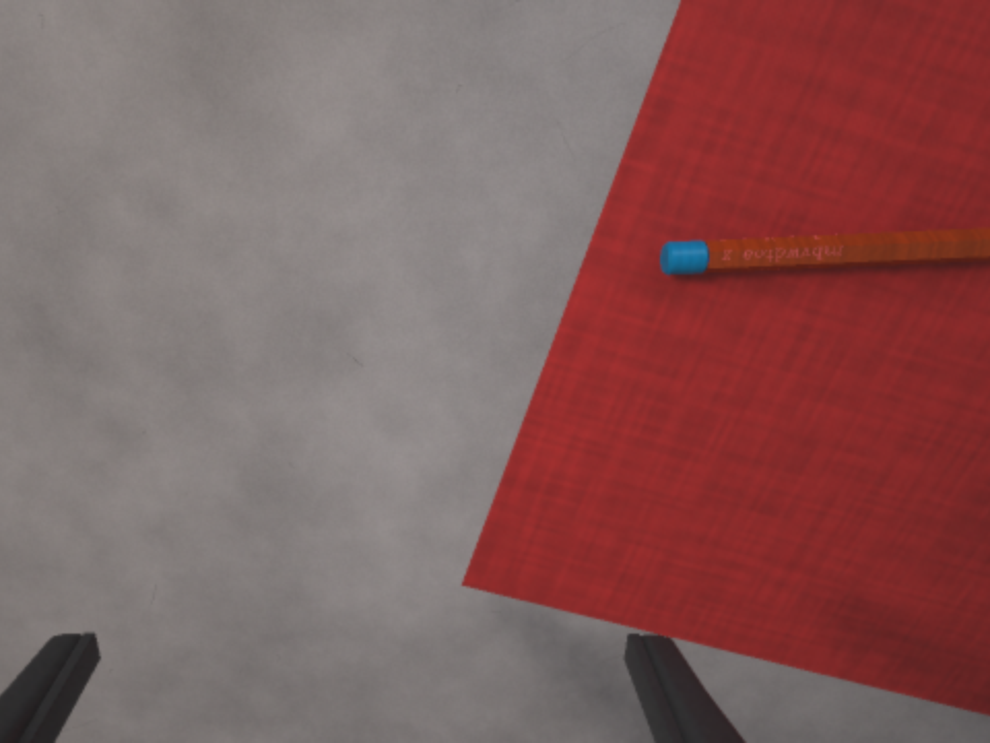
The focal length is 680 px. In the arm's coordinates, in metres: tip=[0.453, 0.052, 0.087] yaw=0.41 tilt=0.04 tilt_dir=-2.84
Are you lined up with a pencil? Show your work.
Pencil: pixel (850, 250)
Where the gripper would land: (395, 403)
Gap right in the image: about 0.145 m
Gap up in the image: about 0.061 m
Image right, in the arm's axes = (cos(yaw), sin(yaw)) = (cos(0.41), sin(0.41)) = (0.917, 0.399)
Image up, in the arm's axes = (-sin(yaw), cos(yaw)) = (-0.399, 0.917)
Move = gap right * image right + gap up * image up = 0.145 * (0.917, 0.399) + 0.061 * (-0.399, 0.917) = (0.109, 0.114) m
New position = tip + move = (0.453, 0.052) + (0.109, 0.114) = (0.562, 0.166) m
Distance to move = sqrt(0.109^2 + 0.114^2) = 0.158 m
Lined up (within 0.02 m)? 0.158 >= 0.02, so no
